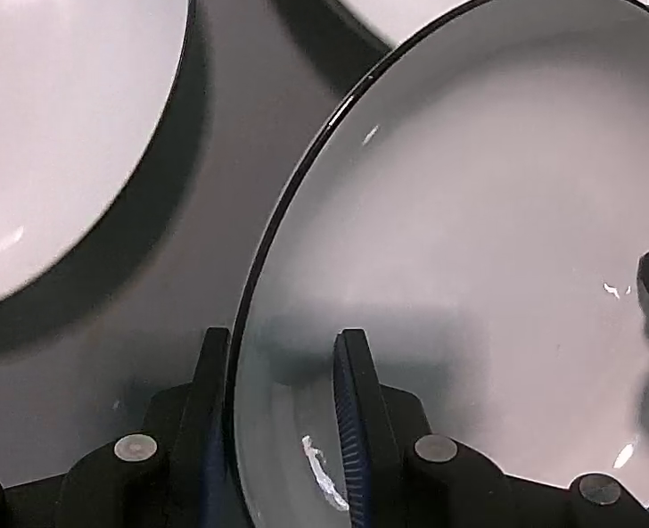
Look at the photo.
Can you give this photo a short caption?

Black gripper at the rim of a pale, dark-edged dish

What's the straight distance from the grey table at [233, 66] over to the surface at [28, 135]?

2.5 inches

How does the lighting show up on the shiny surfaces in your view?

It leaves small bright reflections on the glossy surfaces, along with soft, dark shadows.

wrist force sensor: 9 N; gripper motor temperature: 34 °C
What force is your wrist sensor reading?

9 N

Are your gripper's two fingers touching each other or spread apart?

Spread apart

